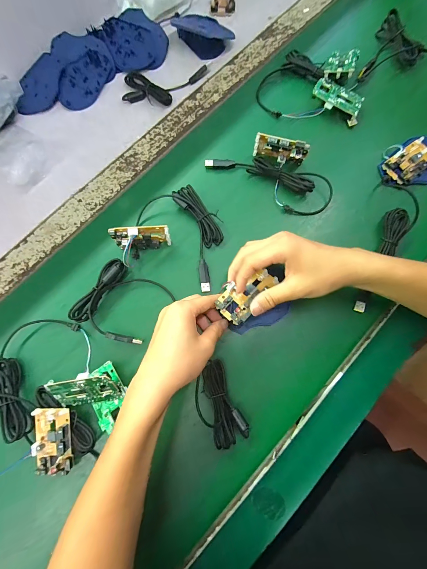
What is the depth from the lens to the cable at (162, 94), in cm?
42.1
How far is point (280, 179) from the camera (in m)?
0.360
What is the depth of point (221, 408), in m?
0.295
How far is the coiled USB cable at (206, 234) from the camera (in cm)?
36.2
